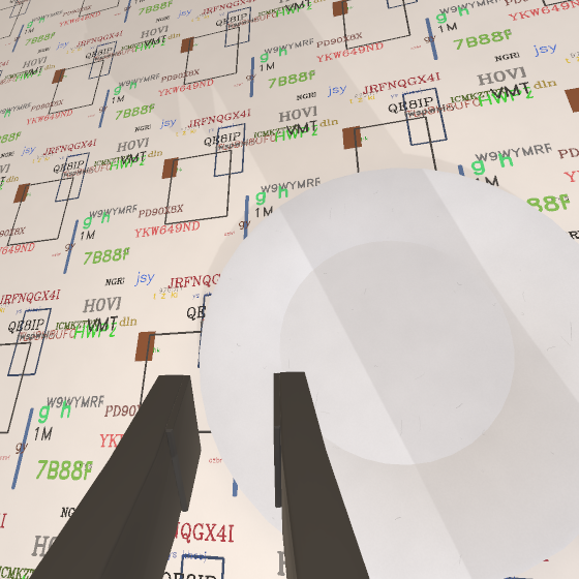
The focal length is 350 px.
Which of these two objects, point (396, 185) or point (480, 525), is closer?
point (480, 525)

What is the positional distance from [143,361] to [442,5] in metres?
0.380

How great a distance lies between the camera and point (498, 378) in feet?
0.627

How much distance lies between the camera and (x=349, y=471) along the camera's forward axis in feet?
0.618

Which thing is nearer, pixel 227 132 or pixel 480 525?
pixel 480 525

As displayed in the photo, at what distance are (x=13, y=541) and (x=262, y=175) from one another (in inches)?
11.72

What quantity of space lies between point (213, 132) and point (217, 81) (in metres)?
0.063

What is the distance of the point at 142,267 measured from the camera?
0.275m

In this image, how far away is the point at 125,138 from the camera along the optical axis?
13.05 inches

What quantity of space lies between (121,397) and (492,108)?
33.4 centimetres

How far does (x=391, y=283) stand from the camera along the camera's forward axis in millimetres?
223

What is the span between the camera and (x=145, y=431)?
0.064m

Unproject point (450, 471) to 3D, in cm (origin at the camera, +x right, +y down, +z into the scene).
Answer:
(8.2, 9.3, 17.9)

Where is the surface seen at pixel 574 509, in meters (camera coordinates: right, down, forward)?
(0.128, 0.098, 0.158)

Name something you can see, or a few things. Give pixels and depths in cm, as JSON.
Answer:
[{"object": "plate", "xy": [410, 367], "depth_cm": 20.3}]

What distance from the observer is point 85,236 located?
0.299 m

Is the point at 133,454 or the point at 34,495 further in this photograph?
the point at 34,495

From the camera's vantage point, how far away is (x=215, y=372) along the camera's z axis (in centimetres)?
21.7
